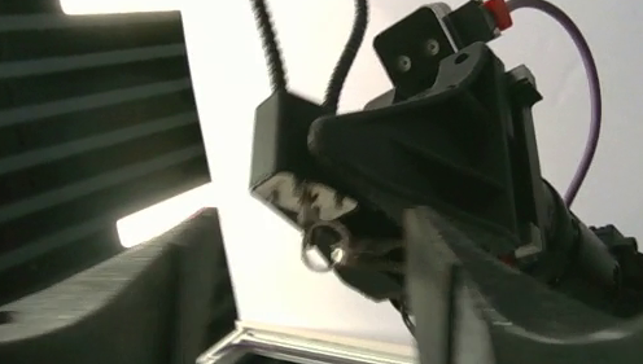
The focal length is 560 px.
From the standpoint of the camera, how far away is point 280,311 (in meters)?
1.035

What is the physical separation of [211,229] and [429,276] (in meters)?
0.056

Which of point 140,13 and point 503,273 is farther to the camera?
point 140,13

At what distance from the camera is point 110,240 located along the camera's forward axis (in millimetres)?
2328

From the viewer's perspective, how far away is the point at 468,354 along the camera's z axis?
0.086 meters

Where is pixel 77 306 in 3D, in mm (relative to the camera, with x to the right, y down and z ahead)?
(-35, 18, 82)

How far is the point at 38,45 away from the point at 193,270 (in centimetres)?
247.0

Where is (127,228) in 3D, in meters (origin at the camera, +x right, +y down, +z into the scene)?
(-0.778, 0.185, 2.298)

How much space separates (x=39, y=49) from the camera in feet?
7.415

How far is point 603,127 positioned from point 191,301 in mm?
647

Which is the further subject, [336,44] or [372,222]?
[336,44]

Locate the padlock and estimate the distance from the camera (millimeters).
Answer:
[285, 159], 159 millimeters

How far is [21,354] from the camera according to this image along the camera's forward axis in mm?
58

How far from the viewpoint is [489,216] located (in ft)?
0.634

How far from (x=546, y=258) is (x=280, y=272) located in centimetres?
79.9

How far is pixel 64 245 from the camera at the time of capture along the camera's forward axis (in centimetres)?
217.3

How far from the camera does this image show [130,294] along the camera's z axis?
88 mm

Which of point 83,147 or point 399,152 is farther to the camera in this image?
point 83,147

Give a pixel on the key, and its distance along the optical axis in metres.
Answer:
(323, 248), 0.195 metres
